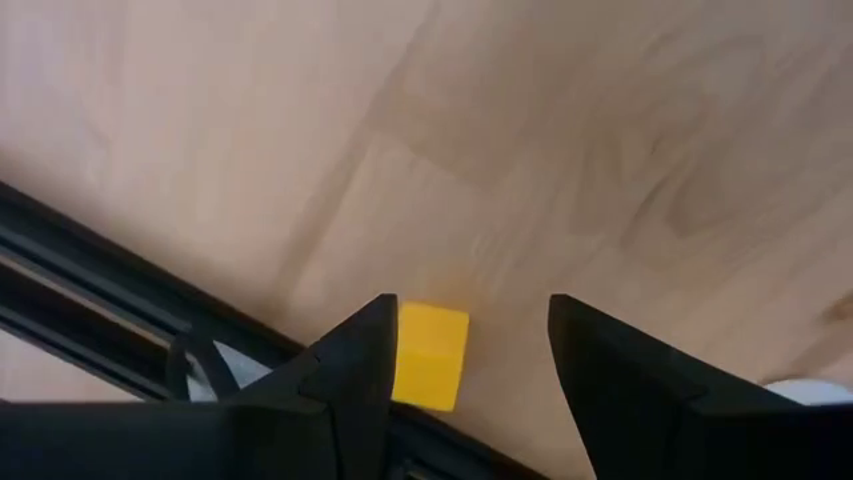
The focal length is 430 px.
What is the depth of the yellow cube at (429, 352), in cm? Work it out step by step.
Physical size ~ 4.3 cm
Opposite edges: (425, 410), (434, 305)
Size in the image = sqrt((434 - 425)**2 + (410 - 305)**2) = 105 px
Distance = focal length * physical size / size in the image = 430 * 4.3 / 105 = 17.6 cm
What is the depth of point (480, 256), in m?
0.17
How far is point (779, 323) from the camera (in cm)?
16.4
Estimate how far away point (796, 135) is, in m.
0.13
